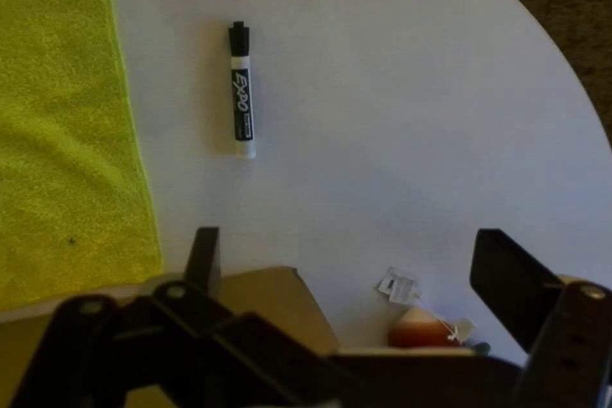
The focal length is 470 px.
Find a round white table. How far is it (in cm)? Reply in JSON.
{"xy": [393, 137], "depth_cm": 48.9}
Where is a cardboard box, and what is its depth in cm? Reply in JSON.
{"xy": [273, 304], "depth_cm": 45.4}
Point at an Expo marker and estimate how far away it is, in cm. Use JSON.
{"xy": [242, 91], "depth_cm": 42.8}
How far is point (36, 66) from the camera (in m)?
0.391
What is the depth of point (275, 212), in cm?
49.4
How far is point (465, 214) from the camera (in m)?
0.538
